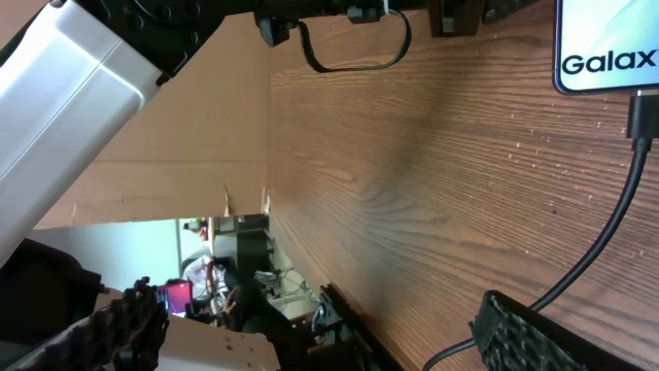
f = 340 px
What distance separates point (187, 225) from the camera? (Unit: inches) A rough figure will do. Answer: The camera is 134in from point (187, 225).
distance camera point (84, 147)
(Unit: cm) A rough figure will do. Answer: 17cm or so.
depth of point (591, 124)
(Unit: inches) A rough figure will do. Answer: It's about 8in away.
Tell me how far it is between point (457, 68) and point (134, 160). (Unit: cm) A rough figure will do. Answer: It comes to 75cm.
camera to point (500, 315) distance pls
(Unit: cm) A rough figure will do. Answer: The depth is 8cm.
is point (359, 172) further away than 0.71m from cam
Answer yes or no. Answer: No
